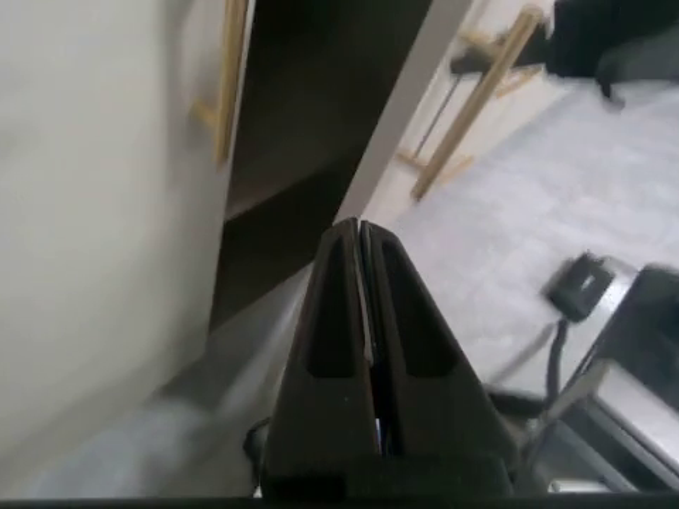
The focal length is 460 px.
Question: How far is the spot at [563, 238] from where the picture was taken?
[1] 0.858 m
[2] 1.254 m
[3] 2.679 m
[4] 1.833 m
Answer: 2

Question: Measure the spot at [635, 481] to the spot at [552, 277], straight line.
[1] 1.284 m
[2] 2.002 m
[3] 0.528 m
[4] 0.823 m
Answer: 4

Question: How big is the depth gap between the spot at [592, 243] and the spot at [658, 470]?
[1] 0.906 m
[2] 1.630 m
[3] 0.504 m
[4] 2.933 m
Answer: 1

Question: From the camera's point of view, is the spot at [631, 331] or the spot at [193, 402] farther away?
[1] the spot at [631, 331]
[2] the spot at [193, 402]
Answer: 2

Question: Checking: how far is the spot at [635, 481] from my camera right now?
[1] 0.785 m
[2] 1.588 m
[3] 0.388 m
[4] 0.192 m
Answer: 3

